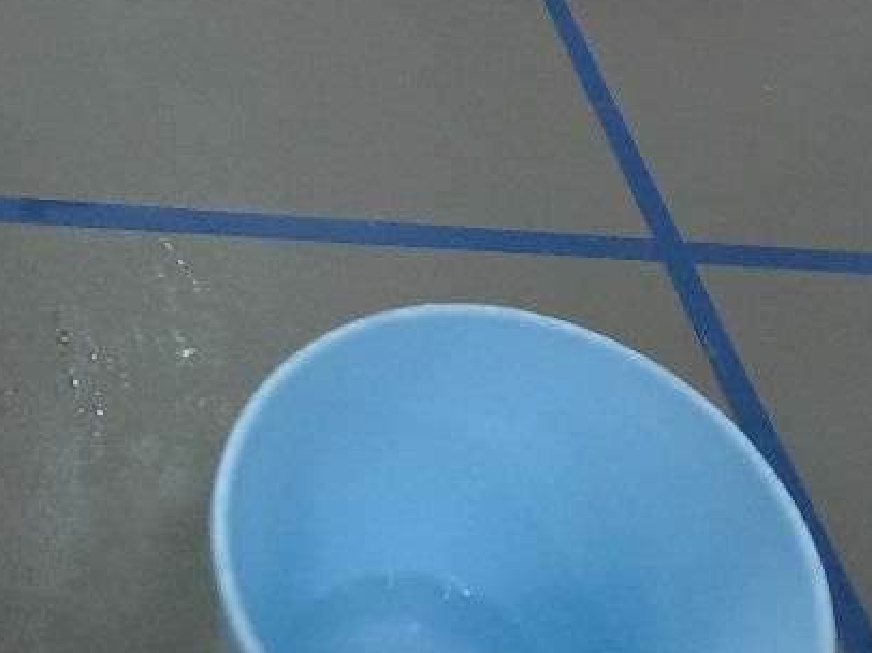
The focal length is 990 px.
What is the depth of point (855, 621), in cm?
22.3
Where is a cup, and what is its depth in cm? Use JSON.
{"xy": [525, 587], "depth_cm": 17.7}
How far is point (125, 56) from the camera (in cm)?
32.2
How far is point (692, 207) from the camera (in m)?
0.323
